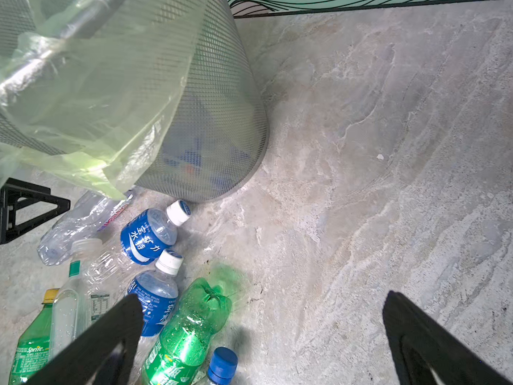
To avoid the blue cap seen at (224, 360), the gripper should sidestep right.
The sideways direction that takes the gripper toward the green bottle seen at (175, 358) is left.
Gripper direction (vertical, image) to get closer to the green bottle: down.
